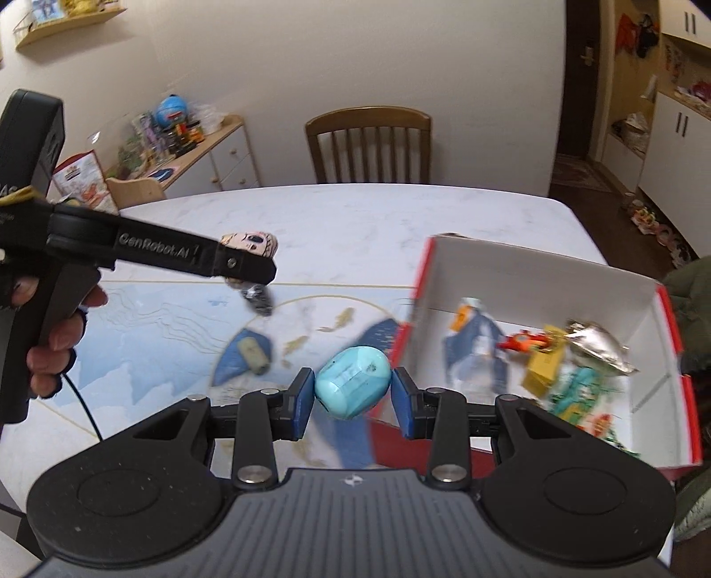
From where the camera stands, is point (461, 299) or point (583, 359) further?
point (461, 299)

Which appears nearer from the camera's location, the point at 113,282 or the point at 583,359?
the point at 583,359

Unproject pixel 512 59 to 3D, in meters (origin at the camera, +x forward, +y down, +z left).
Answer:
(0.865, -0.857, -0.577)

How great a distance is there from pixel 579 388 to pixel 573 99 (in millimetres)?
3011

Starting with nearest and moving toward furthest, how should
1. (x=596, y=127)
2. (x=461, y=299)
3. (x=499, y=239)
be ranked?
(x=461, y=299), (x=499, y=239), (x=596, y=127)

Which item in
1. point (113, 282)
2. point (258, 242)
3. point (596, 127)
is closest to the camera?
point (258, 242)

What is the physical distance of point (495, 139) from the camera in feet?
3.641

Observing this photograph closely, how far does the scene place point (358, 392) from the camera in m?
0.121

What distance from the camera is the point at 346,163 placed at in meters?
1.205

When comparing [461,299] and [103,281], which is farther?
[103,281]

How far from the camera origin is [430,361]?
350 millimetres

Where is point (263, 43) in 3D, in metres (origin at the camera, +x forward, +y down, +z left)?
(0.946, -0.951, 0.334)

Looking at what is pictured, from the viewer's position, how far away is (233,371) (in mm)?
371

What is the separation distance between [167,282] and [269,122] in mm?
958

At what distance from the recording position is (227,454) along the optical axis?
29.5 centimetres

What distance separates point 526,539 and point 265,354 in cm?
37.3

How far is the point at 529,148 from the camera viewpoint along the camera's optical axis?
1.101m

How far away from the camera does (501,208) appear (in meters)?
0.549

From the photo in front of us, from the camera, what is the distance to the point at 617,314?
295mm

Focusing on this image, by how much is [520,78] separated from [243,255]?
1.273 m

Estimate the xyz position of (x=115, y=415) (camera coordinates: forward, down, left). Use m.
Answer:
(0.332, 0.154, 0.309)

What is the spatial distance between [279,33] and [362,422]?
1.278 meters

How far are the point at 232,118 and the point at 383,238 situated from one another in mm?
1046
